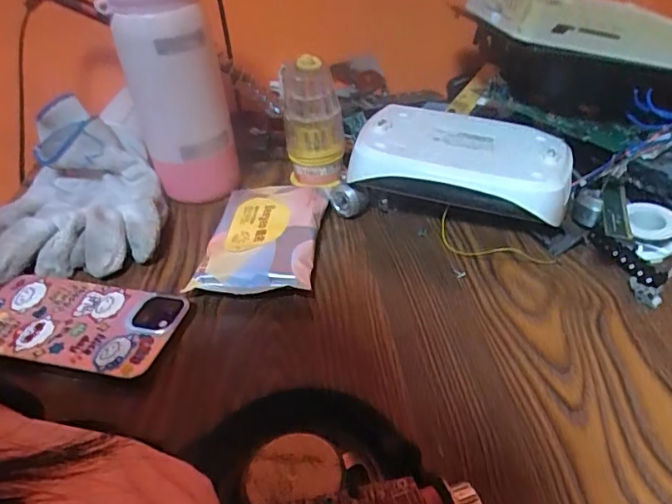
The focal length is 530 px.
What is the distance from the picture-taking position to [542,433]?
27.2 cm

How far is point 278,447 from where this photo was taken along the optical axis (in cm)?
23.0

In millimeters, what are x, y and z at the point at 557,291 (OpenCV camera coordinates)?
(149, 27, 351)

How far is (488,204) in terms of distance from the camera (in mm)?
374

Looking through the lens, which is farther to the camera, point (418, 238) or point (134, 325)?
point (418, 238)

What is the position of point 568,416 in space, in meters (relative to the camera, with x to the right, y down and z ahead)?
(0.125, 0.088, 0.280)

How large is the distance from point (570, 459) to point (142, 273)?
316 mm

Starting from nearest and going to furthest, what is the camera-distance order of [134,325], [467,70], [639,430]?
[639,430] < [134,325] < [467,70]

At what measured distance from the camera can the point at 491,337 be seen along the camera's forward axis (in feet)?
1.056

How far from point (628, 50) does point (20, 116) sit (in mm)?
597

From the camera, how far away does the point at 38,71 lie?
0.547m

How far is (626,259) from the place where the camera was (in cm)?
36.1

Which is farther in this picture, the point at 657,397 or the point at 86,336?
the point at 86,336

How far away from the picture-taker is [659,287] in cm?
33.6

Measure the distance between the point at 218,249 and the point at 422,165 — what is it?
0.162 meters

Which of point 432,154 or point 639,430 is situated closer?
point 639,430

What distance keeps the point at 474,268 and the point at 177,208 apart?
0.273 metres

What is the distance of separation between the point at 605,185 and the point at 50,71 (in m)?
0.524

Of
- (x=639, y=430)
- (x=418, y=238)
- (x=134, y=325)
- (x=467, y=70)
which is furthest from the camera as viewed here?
(x=467, y=70)

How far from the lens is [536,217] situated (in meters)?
0.370

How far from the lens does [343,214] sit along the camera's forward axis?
43.5cm

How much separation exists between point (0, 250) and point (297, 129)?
0.835ft

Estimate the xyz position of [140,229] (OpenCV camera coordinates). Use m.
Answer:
(-0.154, -0.017, 0.421)
